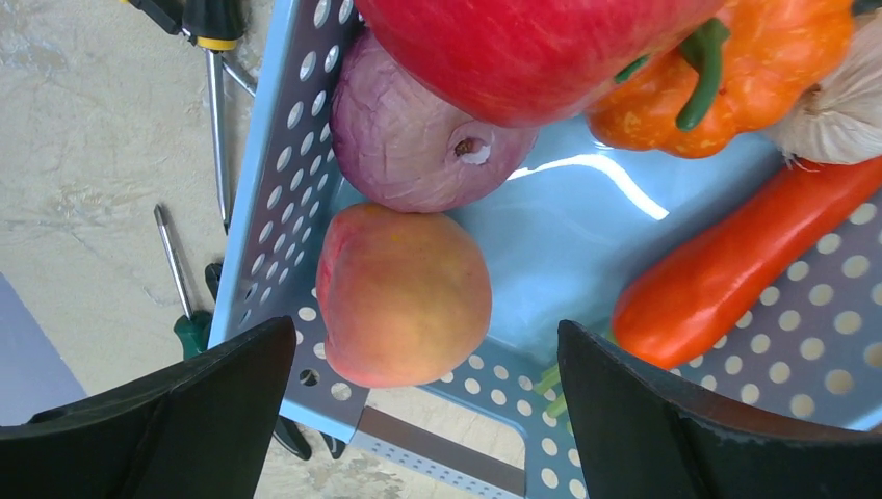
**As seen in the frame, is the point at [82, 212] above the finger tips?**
Yes.

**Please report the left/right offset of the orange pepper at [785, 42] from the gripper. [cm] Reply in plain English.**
For the orange pepper at [785, 42]: 9.7 centimeters right.

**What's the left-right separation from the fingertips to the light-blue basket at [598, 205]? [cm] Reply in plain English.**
Around 7.6 centimeters right.

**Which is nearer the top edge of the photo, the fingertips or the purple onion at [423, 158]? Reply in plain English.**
The purple onion at [423, 158] is nearer the top of the photo than the fingertips.

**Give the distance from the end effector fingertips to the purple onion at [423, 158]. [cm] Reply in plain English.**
5.4 centimeters.

